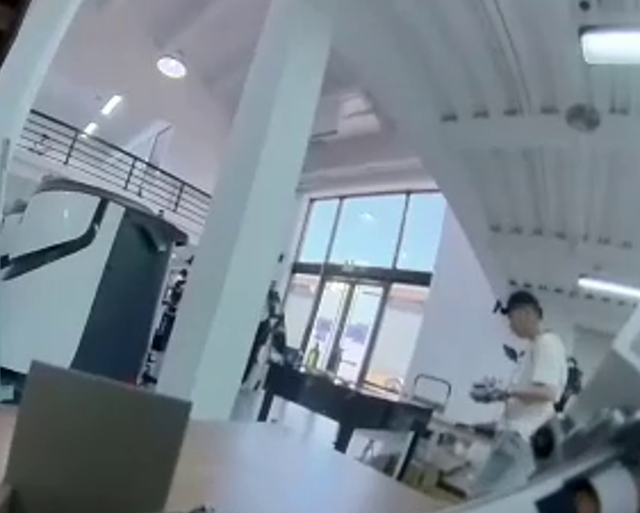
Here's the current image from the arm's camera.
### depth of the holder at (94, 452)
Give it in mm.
~118 mm.

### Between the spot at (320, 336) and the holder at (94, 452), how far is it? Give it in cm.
~769.0 cm.

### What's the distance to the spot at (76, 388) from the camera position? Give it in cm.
~12.3 cm.

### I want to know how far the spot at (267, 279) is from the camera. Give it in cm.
~126.2 cm.

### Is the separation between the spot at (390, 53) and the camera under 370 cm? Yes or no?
Yes.

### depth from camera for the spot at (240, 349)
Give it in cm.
~116.2 cm.

